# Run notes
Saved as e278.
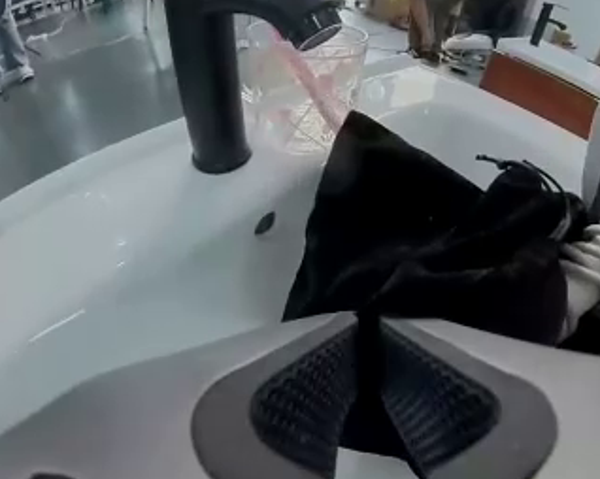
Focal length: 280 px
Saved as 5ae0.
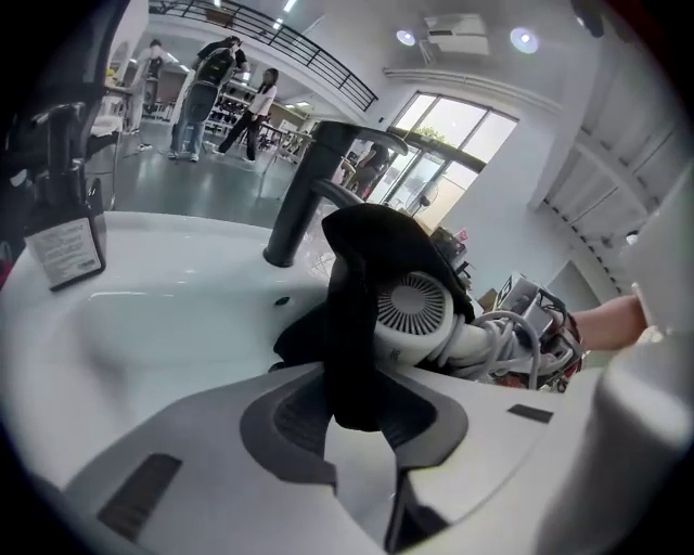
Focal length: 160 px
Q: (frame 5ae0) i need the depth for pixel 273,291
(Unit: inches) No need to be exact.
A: Somewhere near 7 inches.
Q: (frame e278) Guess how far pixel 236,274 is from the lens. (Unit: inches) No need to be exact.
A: Somewhere near 8 inches.
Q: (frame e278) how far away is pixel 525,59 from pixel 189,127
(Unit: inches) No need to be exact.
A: roughly 37 inches
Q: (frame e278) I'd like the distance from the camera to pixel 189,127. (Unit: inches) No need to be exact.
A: It's about 7 inches away.
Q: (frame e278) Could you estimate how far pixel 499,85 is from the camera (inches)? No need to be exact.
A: Approximately 26 inches.
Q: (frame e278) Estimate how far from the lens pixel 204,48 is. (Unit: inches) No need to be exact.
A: About 5 inches from the camera.
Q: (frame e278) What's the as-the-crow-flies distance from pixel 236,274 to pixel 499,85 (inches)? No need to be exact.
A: Straight line: 38 inches.
